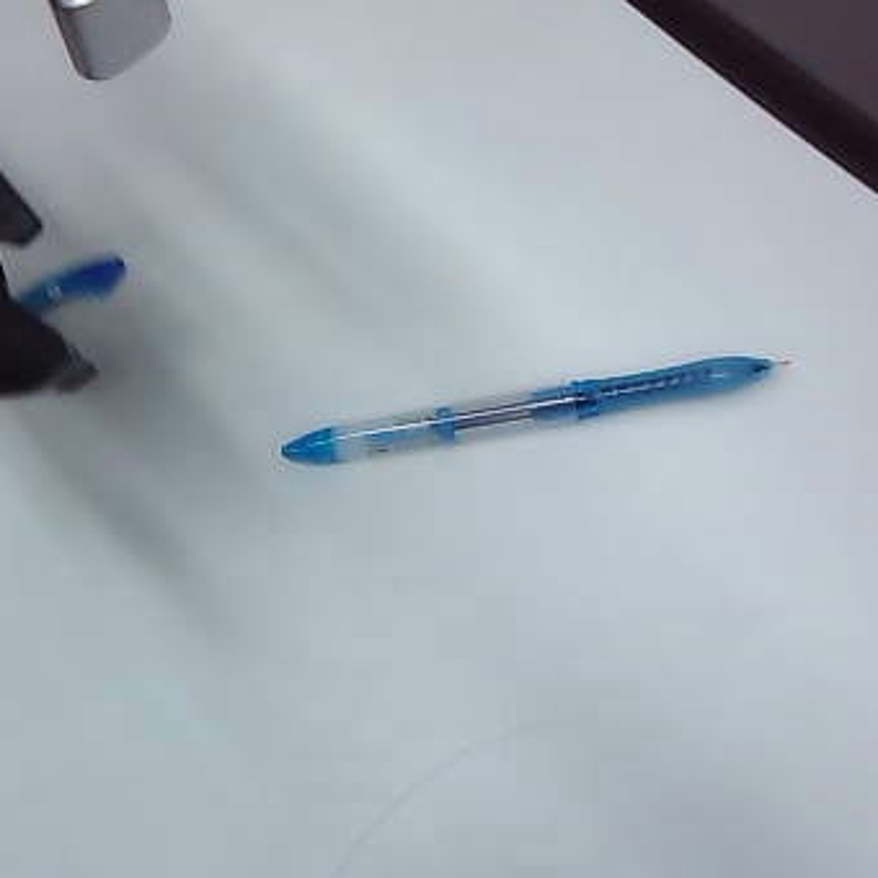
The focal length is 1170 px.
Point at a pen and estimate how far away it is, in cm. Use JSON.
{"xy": [517, 406], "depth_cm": 33.9}
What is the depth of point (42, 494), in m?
0.376
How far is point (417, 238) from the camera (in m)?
0.359
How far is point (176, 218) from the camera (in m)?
0.383
